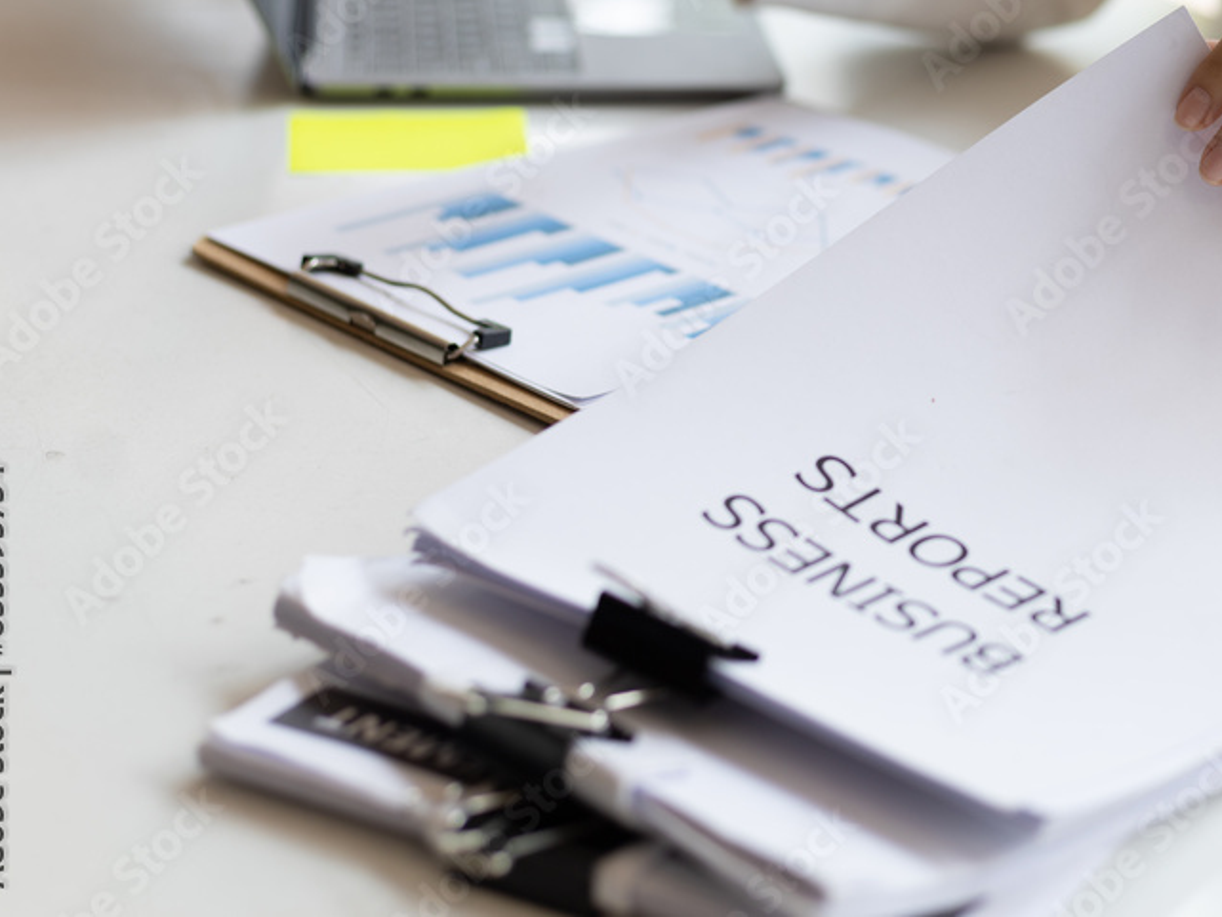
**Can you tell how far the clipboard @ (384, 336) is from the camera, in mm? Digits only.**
731

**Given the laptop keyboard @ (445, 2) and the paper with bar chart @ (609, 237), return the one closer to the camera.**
paper with bar chart

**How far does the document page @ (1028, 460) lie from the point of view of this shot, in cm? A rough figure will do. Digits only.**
63

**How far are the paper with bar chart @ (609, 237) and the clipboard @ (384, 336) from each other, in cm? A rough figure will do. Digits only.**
10

